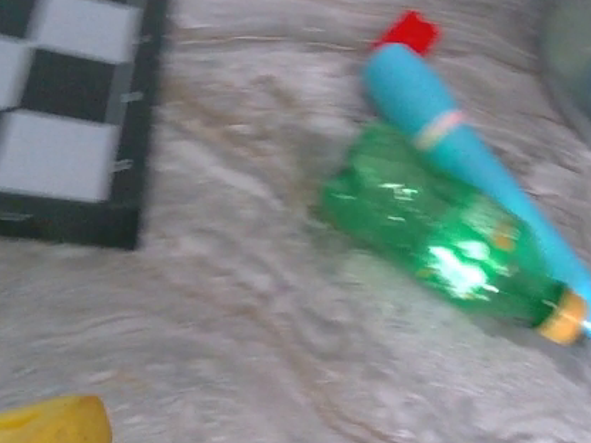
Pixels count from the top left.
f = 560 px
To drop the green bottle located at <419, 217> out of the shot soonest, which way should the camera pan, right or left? left
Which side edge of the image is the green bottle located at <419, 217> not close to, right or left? left
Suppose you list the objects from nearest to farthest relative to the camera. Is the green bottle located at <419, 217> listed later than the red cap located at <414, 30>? no
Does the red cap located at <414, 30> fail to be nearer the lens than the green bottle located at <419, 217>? yes
